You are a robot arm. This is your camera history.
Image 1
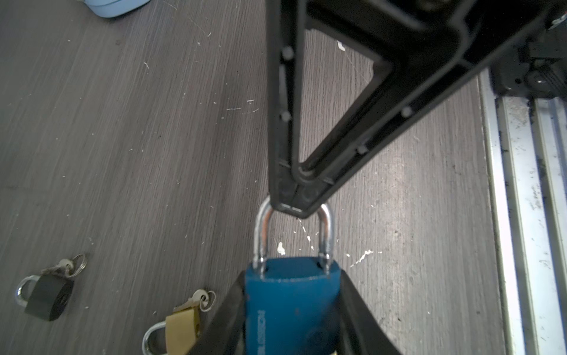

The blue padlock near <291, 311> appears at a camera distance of 7.4cm.
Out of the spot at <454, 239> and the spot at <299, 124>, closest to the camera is the spot at <299, 124>.
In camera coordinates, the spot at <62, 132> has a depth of 24.4cm.
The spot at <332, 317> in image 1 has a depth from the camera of 7.7cm.
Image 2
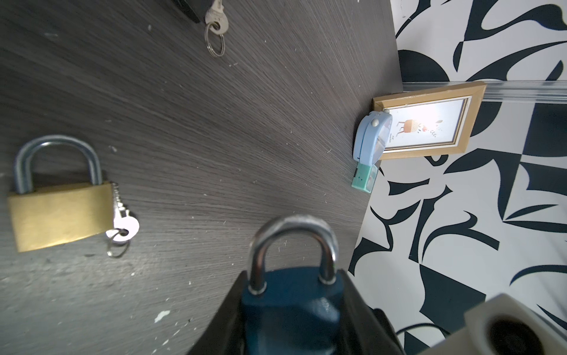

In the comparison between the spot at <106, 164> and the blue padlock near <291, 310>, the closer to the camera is the blue padlock near <291, 310>.
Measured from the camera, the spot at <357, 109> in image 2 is 37.6cm away.
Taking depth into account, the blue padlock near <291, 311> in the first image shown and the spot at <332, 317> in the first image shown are 1.7cm apart.
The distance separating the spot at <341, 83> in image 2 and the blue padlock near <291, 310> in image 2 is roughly 30.6cm.
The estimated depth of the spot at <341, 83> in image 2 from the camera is 31.0cm.
